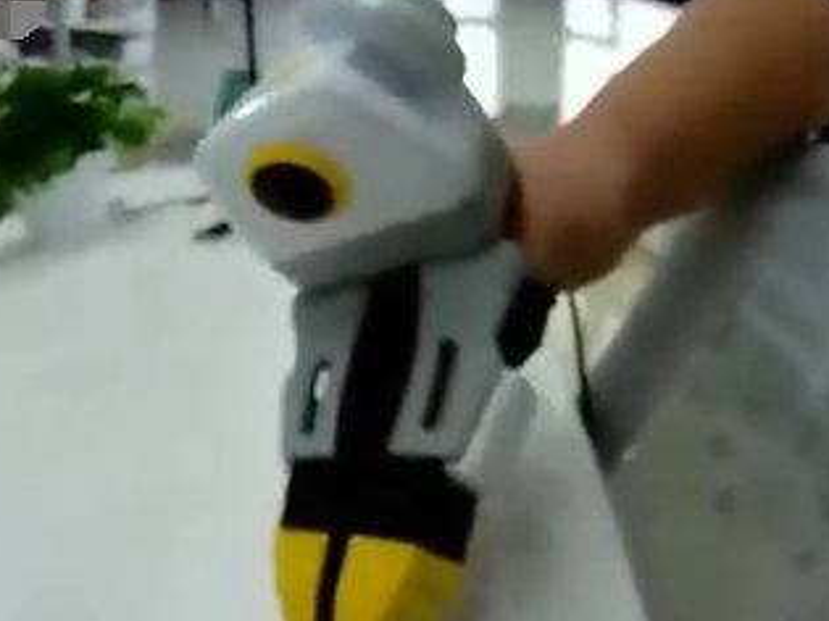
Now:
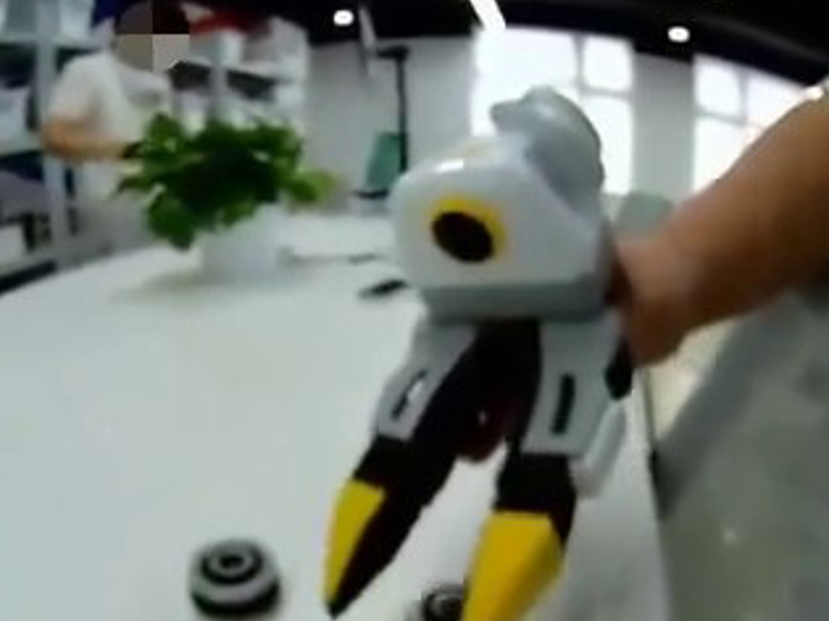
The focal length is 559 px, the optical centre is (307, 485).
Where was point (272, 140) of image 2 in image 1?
[91, 80]
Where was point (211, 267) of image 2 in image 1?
[35, 233]
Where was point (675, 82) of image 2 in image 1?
[543, 7]
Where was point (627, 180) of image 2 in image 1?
[495, 102]
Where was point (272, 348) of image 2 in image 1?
[83, 317]
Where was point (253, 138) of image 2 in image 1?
[70, 80]
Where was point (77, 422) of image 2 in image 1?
out of view
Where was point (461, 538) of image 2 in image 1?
hidden
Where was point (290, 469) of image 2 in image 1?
[79, 492]
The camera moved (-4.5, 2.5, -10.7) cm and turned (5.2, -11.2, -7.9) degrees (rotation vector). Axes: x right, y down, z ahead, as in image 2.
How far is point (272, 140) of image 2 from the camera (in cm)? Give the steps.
In image 1: (91, 80)
Lens distortion: too large to triangulate
Depth by eye ≈ 78.3 cm
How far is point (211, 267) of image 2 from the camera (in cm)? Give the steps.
In image 1: (35, 233)
Lens distortion: too large to triangulate
Depth by eye ≈ 89.6 cm
